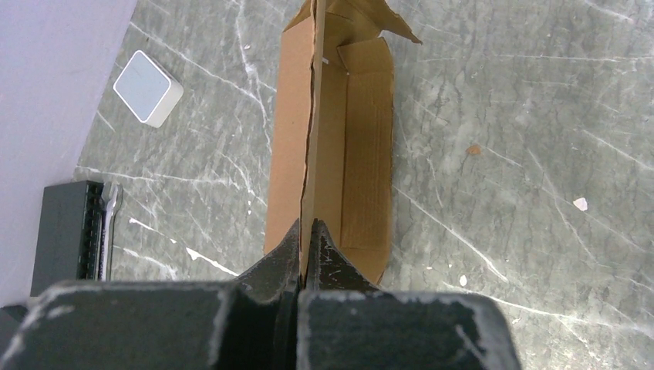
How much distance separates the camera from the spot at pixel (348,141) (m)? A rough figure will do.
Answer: about 0.32 m
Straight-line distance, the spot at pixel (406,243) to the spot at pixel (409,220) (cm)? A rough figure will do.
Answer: about 2 cm
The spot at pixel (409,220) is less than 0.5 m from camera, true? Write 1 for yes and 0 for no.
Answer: 1
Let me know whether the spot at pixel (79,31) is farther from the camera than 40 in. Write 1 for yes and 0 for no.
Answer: 0
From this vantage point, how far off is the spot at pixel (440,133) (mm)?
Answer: about 303 mm
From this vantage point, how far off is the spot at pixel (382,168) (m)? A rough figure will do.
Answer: about 0.31 m
